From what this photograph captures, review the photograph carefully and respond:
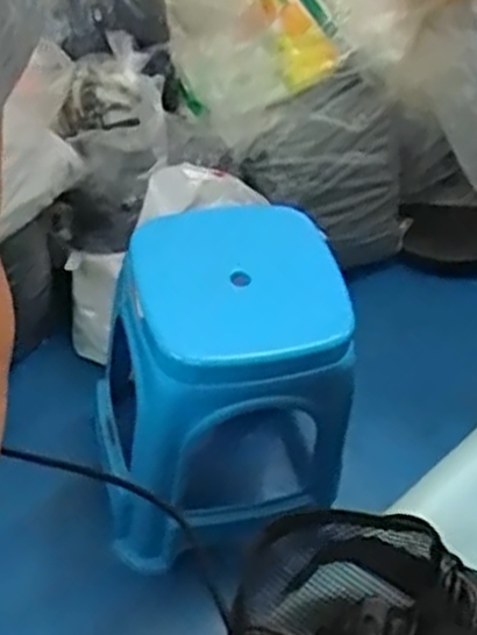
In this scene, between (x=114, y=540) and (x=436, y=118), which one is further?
(x=436, y=118)

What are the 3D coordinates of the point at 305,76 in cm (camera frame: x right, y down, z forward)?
(11.1, -40.0, 149.4)

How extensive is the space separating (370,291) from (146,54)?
596 mm

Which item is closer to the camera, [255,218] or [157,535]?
[255,218]

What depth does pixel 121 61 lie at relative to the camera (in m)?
1.477

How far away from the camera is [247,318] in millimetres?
1091

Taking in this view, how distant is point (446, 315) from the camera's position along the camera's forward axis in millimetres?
1656

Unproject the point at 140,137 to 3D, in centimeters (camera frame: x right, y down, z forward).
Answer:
(-15.6, -28.3, 141.0)

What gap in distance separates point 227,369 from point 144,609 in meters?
0.456

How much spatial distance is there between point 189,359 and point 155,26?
2.356 ft

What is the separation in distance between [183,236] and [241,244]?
0.086 m

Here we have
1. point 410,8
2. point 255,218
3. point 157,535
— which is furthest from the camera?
point 410,8

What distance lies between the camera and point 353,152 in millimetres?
1476

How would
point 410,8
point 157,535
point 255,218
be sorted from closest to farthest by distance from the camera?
1. point 255,218
2. point 157,535
3. point 410,8

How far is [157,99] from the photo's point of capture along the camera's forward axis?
1429 mm

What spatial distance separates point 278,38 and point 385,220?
39.9 cm

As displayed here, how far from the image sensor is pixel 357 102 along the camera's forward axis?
152.8 centimetres

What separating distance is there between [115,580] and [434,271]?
0.872 meters

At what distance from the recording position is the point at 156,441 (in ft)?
3.948

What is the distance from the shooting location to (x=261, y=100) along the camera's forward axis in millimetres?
1494

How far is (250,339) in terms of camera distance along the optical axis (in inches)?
41.79

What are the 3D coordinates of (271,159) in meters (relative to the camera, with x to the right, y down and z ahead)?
(0.055, -0.261, 1.485)
